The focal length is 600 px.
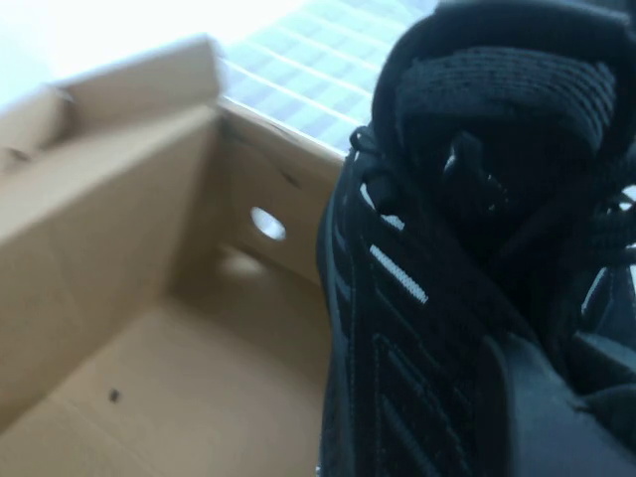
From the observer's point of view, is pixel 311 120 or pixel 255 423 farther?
pixel 311 120

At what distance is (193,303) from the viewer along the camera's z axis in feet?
1.350

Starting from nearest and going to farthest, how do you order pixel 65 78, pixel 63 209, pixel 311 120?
pixel 63 209
pixel 65 78
pixel 311 120

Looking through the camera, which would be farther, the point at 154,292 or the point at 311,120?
the point at 311,120

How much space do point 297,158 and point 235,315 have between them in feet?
0.383

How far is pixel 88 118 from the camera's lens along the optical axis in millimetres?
480

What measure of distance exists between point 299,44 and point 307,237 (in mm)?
372

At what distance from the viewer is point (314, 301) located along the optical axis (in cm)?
41.6

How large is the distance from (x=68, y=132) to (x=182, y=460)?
0.292m

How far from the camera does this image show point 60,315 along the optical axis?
33.6 cm

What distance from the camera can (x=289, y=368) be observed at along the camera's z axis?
37.9 centimetres

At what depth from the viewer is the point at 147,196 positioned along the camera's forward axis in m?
0.349

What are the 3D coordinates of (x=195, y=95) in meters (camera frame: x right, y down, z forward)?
(-0.076, -0.100, 0.387)

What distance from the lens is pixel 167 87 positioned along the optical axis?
0.403m

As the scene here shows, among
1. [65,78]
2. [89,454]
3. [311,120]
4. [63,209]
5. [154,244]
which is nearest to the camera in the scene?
[63,209]

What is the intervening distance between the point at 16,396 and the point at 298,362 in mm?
162

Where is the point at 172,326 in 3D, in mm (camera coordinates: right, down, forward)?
(-94, 49, 398)

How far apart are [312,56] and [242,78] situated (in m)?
0.088

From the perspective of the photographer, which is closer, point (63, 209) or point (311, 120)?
point (63, 209)

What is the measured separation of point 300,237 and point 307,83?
0.942 feet

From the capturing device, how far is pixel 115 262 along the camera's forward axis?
13.94 inches

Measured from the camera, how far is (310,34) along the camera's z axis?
713mm

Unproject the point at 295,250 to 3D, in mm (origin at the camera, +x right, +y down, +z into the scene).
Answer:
(-13, -1, 419)
